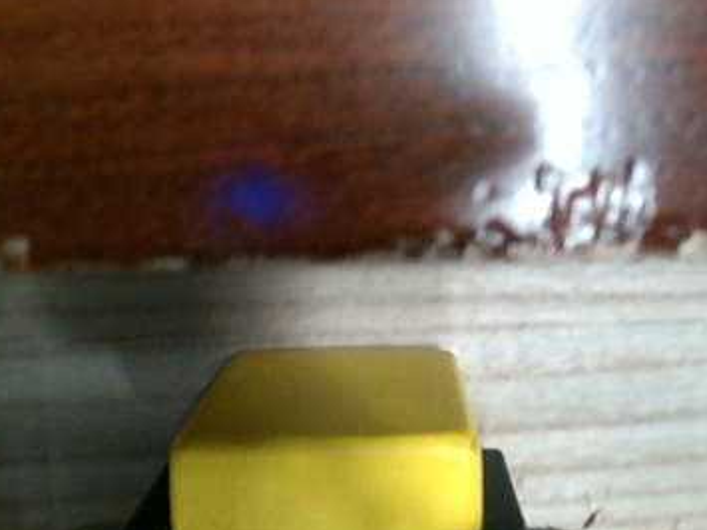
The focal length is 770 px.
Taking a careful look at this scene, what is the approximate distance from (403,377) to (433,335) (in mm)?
30

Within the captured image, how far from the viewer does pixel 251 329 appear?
171mm

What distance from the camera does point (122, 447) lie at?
17.5 cm

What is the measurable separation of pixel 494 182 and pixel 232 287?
99mm

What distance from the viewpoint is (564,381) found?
0.178m

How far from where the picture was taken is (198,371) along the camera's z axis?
17.2cm

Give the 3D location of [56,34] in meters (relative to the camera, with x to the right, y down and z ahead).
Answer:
(-0.029, -0.022, 0.075)

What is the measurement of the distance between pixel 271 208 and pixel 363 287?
3.66 inches

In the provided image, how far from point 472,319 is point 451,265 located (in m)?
0.013

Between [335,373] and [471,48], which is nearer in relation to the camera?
[471,48]

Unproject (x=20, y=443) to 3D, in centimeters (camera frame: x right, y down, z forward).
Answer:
(-7.2, 3.8, 17.4)

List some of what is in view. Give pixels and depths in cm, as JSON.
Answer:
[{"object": "yellow block", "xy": [327, 507], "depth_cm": 12.2}]

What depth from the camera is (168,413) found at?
0.174m

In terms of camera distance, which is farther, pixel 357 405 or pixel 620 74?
pixel 357 405

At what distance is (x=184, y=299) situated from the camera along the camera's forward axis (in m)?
0.169

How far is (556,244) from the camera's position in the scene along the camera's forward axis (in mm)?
81

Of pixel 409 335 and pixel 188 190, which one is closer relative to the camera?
pixel 188 190

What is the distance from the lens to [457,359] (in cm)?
15.8
